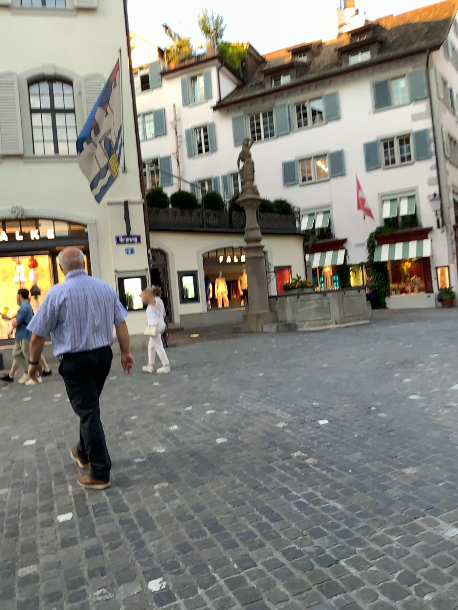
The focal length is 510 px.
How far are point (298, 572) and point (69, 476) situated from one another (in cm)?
213

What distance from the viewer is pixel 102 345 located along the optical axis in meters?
3.58

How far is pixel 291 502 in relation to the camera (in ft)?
9.94

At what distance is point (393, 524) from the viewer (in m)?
2.68

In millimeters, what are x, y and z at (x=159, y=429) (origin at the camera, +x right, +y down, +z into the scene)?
(-644, 1236, 4805)

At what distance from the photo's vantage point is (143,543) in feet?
8.91

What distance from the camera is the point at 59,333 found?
3521 millimetres

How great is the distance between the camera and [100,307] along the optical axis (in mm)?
3582

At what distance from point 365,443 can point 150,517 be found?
1.79 metres

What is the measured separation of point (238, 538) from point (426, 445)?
5.94 ft

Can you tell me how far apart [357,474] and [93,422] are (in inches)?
72.2

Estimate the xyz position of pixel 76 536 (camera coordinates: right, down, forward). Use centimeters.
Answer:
(-85, 134, 286)

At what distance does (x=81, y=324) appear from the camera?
11.6 ft

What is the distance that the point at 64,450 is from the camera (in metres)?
4.48

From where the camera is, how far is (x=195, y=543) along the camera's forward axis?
2670mm

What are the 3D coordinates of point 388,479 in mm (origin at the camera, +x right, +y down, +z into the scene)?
(1024, 1151, 3236)
